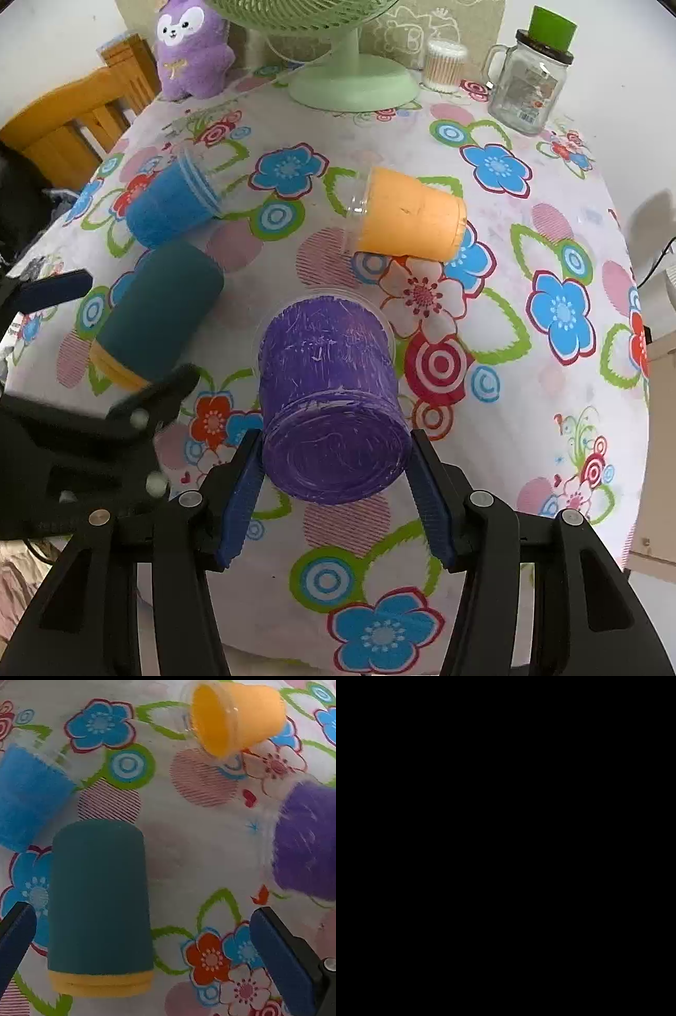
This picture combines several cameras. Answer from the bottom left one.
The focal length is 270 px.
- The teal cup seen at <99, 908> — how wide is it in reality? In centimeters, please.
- roughly 6.2 cm
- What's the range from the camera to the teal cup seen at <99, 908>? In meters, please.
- roughly 0.142 m
